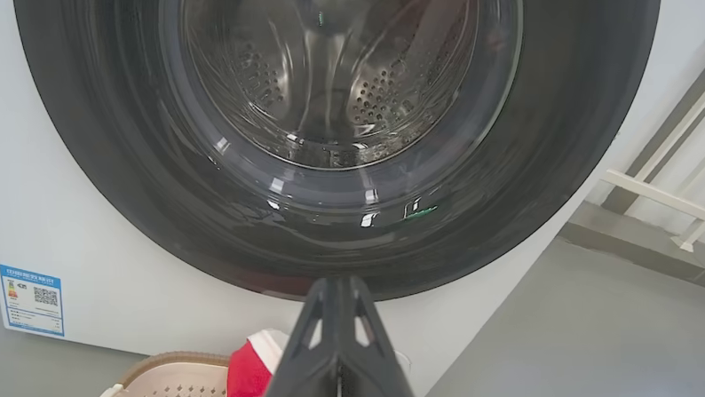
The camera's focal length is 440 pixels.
The camera sees point (581, 107) at a depth of 34 cm.
From where the picture was taken, point (494, 273) is about 47 cm away.
The camera sees point (496, 266) at a depth of 47 cm.
